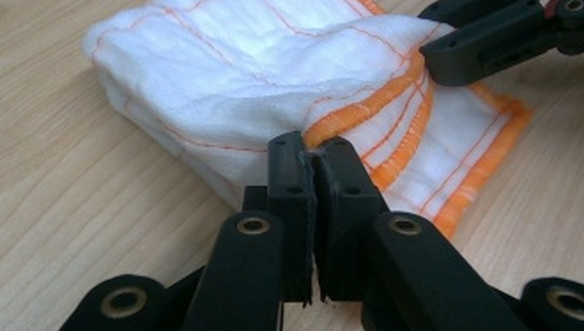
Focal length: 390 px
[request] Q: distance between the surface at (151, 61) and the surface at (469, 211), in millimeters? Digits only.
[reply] 134
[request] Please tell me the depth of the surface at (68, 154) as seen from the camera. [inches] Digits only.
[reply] 5.7
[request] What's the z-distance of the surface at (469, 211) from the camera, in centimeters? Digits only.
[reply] 15.9
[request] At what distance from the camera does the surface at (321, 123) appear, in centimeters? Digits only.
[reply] 9.9
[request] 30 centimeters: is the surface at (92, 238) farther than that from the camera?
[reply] No
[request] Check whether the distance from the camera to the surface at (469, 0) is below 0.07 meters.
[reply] No
